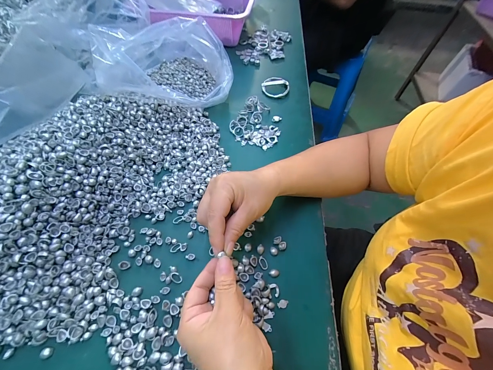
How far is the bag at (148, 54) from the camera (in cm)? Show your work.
Edge pixels: (93, 64), (231, 65)
True size ≈ 26.9 cm
Apparent size = √((231 − 93)² + (65 − 64)²) = 138 px
Focal length ≈ 220 px
Distance = focal length × true size / apparent size = 220 × 26.9 / 138 = 42.9 cm
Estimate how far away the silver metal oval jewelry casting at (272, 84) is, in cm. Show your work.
Edge pixels: (261, 88), (289, 88)
True size ≈ 6.2 cm
Apparent size = 289 − 261 = 28 px
Distance = focal length × true size / apparent size = 220 × 6.2 / 28 = 48.7 cm
